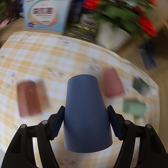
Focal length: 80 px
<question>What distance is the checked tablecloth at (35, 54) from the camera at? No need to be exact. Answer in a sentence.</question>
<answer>The camera sees the checked tablecloth at (35, 54) at a depth of 27 centimetres.</answer>
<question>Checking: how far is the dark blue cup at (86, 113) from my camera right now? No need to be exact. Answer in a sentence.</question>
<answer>Seen from the camera, the dark blue cup at (86, 113) lies at a depth of 9 centimetres.</answer>
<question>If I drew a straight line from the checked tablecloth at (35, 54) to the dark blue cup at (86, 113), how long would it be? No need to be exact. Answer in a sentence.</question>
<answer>The estimated distance from the dark blue cup at (86, 113) to the checked tablecloth at (35, 54) is 31 centimetres.</answer>
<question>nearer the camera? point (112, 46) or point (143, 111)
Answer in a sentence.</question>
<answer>Of point (112, 46) and point (143, 111), the lower depth value goes to point (143, 111).</answer>
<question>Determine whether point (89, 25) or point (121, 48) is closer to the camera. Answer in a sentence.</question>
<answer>Between point (89, 25) and point (121, 48), the lens is nearest to point (121, 48).</answer>
